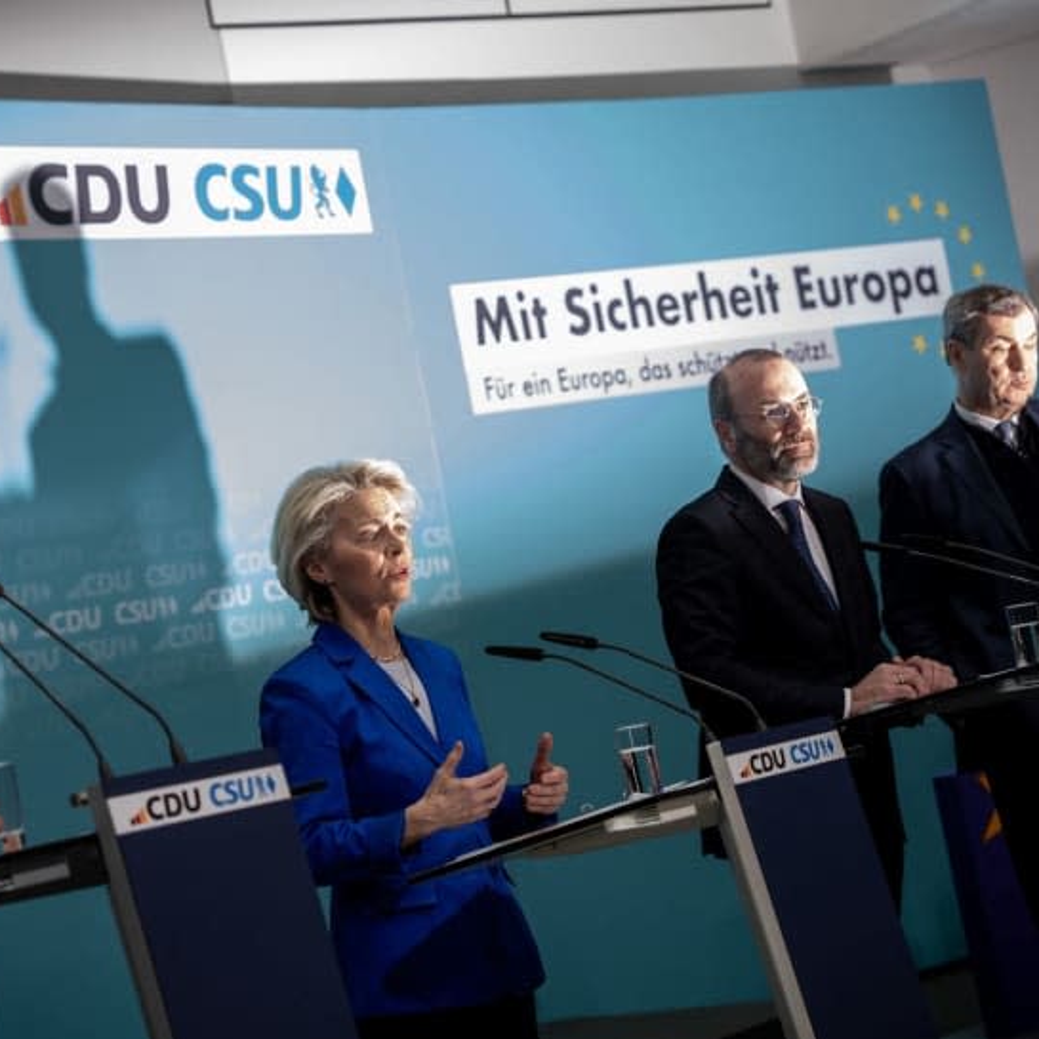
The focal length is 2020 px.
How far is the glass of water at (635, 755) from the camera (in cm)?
379.1
